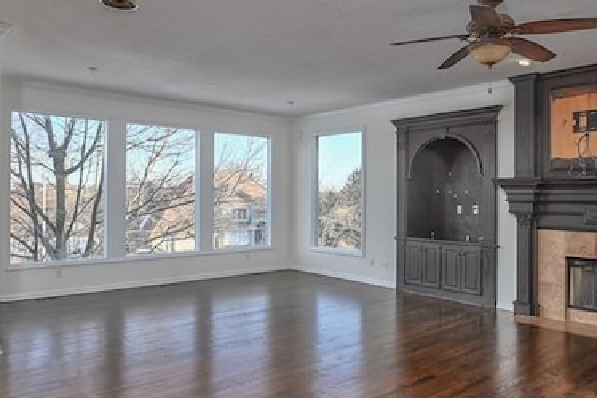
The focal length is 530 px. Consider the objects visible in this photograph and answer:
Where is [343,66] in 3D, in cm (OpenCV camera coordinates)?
(49, -142, 558)

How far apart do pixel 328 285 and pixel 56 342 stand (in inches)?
157

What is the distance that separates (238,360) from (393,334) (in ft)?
5.30

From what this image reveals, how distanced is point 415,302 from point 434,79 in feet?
9.09

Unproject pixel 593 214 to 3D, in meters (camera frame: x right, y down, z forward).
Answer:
(3.09, 0.17, 5.45)

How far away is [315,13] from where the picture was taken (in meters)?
3.97

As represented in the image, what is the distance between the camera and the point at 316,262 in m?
8.98

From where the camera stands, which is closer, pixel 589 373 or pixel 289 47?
pixel 589 373

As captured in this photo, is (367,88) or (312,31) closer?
(312,31)

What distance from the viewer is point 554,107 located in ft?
19.0

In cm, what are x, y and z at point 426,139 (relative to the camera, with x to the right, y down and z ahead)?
(177, -81, 718)

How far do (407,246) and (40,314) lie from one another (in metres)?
4.67

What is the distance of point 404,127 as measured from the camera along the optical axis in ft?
24.3

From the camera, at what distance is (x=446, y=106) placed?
6.99m

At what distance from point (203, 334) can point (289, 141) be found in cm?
500

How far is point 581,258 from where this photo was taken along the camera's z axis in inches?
221

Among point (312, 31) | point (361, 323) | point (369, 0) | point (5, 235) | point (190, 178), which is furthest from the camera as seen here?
point (190, 178)

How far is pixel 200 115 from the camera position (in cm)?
821

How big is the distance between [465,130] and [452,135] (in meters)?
0.20

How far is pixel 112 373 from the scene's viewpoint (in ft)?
13.2

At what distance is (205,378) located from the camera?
3.90 m

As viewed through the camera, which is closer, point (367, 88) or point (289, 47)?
point (289, 47)

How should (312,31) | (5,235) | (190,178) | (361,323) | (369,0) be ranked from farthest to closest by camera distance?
(190,178)
(5,235)
(361,323)
(312,31)
(369,0)
